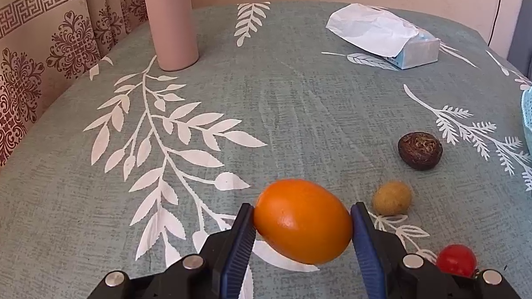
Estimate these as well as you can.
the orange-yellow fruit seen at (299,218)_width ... 4.2 cm
